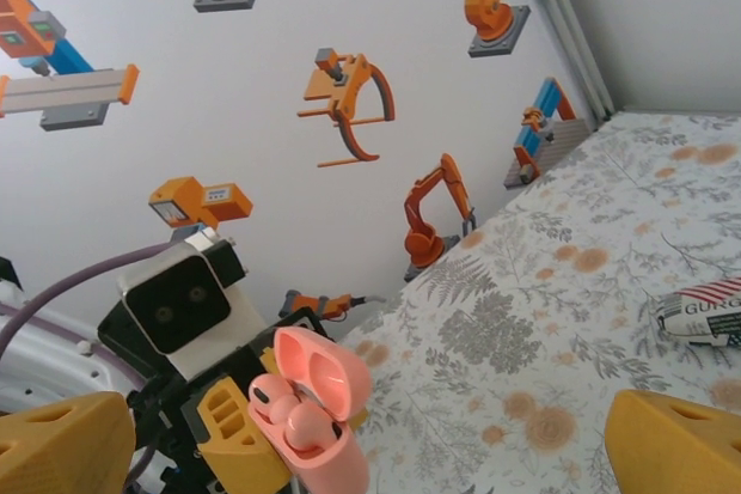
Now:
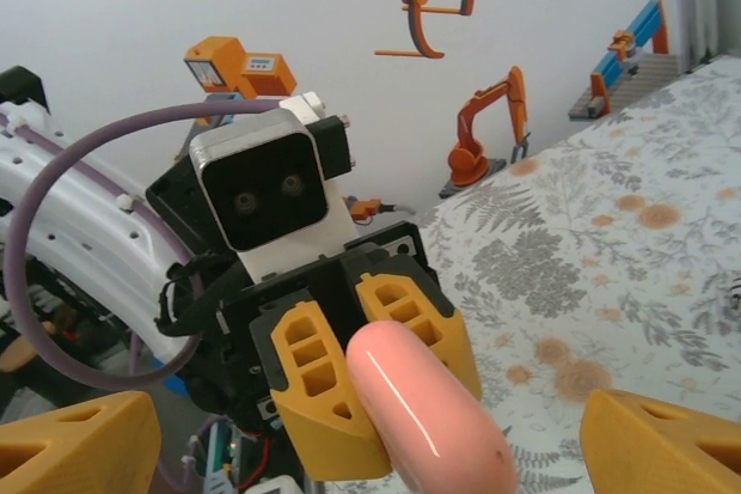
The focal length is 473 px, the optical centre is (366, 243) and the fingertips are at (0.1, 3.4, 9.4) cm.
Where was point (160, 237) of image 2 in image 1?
[118, 371]
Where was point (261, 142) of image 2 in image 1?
[166, 268]
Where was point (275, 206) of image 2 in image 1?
[188, 313]
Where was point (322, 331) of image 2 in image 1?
[234, 395]
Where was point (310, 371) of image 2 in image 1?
[226, 423]
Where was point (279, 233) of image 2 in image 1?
[195, 334]
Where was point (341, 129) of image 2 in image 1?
[229, 248]
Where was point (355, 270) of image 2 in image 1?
[259, 348]
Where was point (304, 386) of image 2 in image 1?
[221, 434]
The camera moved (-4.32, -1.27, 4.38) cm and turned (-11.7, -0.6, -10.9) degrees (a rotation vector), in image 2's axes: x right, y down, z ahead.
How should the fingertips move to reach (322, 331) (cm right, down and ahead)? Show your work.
In image 1: (234, 395)
Lens distortion: small
Without the rotation = (234, 395) rotated by (11.7, 0.6, 10.9) degrees = (228, 268)
Parallax in x = 228 - 322 = -94 px
Pixels from centre = 228 - 366 = -138 px
Depth = (focal length · move right - pixels from centre · move ahead) / parallax = (473 · (-4.32) - (-138) · 4.38) / (-94) = (-2043.36 - (-604.44)) / (-94) = -1438.92 / (-94) = 15.3 cm
Right of the camera = (x - centre x) · depth / focal length = (322 - 366) · 15.3 / 473 = -1.4 cm
Down from the camera = (y - centre y) · depth / focal length = (331 - 243) · 15.3 / 473 = 2.8 cm
From the fingertips = (right, down, depth) - fingertips = (-1.4, 2.8, 15.3) - (0.1, 3.4, 9.4) = (-1.5, -0.6, 5.9) cm
Is that point where the fingertips would close? no
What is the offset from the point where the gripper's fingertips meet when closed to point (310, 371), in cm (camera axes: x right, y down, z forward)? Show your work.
In image 1: (226, 423)
Lens distortion: small
Without the rotation = (226, 423) rotated by (11.7, 0.6, 10.9) degrees = (217, 292)
Parallax in x = 217 - 310 = -93 px
Pixels from centre = 217 - 366 = -149 px
Depth = (focal length · move right - pixels from centre · move ahead) / parallax = (473 · (-4.32) - (-149) · 4.38) / (-93) = (-2043.36 - (-652.62)) / (-93) = -1390.74 / (-93) = 15.0 cm
Right of the camera = (x - centre x) · depth / focal length = (310 - 366) · 15.0 / 473 = -1.8 cm
Down from the camera = (y - centre y) · depth / focal length = (371 - 243) · 15.0 / 473 = 4.1 cm
From the fingertips = (right, down, depth) - fingertips = (-1.8, 4.1, 15.0) - (0.1, 3.4, 9.4) = (-1.9, 0.7, 5.6) cm
Is that point where the fingertips would close? no
